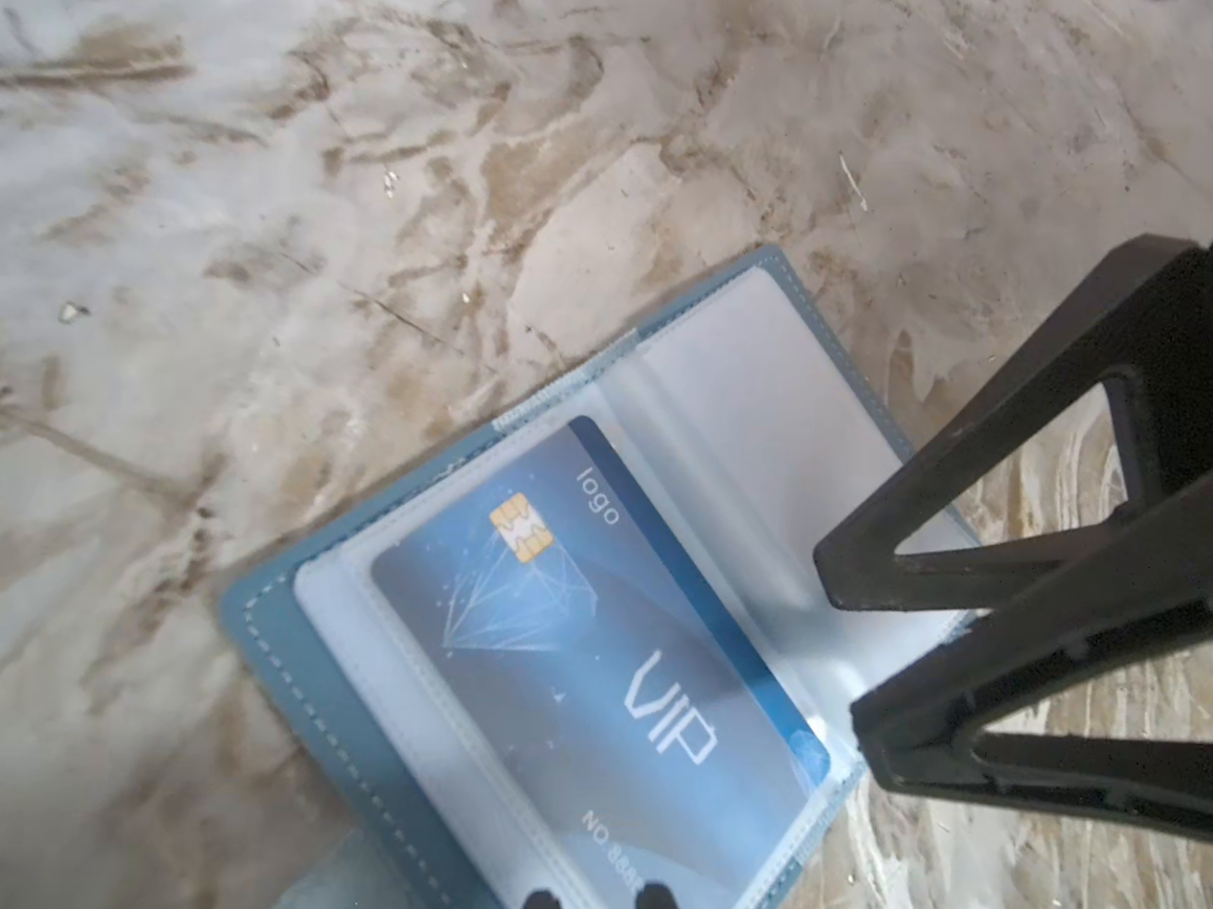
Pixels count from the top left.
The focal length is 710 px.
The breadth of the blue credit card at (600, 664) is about 2.1 in.
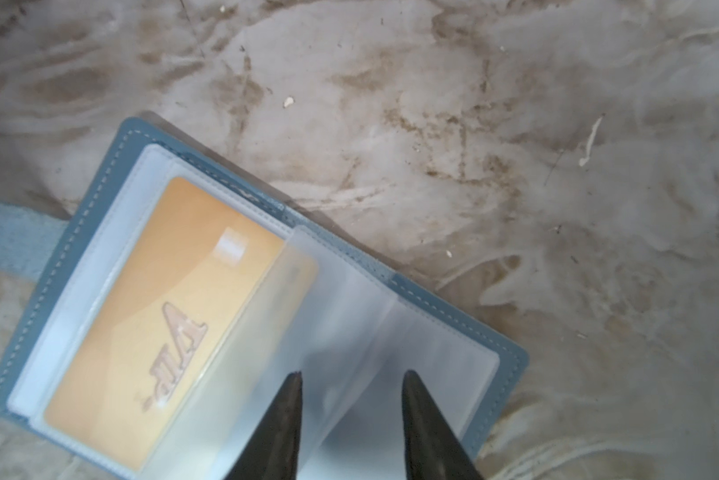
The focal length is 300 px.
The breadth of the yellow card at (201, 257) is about 1.5 in.
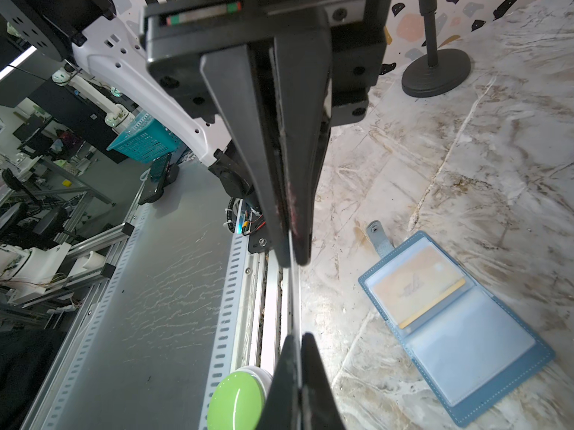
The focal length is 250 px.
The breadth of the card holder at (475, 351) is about 4.0 in.
